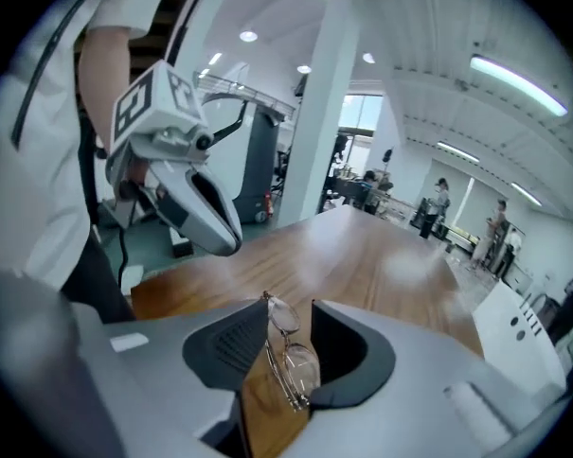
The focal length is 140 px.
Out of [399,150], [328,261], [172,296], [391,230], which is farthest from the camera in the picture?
[399,150]

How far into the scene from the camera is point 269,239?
343 millimetres

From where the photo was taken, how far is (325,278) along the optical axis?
259mm

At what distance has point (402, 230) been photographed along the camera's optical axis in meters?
0.651

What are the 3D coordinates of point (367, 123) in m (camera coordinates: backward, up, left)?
(-4.456, 4.236, -3.216)

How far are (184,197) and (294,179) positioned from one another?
3.522 feet

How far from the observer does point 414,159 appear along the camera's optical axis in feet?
11.791

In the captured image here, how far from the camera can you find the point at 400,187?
420.7 cm

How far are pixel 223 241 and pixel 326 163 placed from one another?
111.6cm

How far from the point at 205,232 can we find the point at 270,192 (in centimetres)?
127.1

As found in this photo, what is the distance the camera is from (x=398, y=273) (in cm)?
30.7

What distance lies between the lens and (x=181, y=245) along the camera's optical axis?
764 millimetres

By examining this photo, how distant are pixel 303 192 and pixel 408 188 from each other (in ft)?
17.111

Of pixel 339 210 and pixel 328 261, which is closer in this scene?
pixel 328 261

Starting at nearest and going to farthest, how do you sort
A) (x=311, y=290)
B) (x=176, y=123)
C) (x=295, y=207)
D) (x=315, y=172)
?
(x=176, y=123) < (x=311, y=290) < (x=315, y=172) < (x=295, y=207)

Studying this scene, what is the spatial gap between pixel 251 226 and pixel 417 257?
1229 millimetres

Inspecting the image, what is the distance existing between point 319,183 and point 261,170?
0.502 m

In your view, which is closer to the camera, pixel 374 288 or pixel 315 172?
pixel 374 288

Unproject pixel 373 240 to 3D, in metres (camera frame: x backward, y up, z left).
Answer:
(-0.453, -0.041, -0.306)

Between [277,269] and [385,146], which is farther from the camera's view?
[385,146]

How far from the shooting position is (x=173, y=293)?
0.168 metres

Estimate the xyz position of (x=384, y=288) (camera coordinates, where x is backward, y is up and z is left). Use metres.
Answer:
(-0.253, -0.125, -0.206)

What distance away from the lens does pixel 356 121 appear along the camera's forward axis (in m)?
4.835
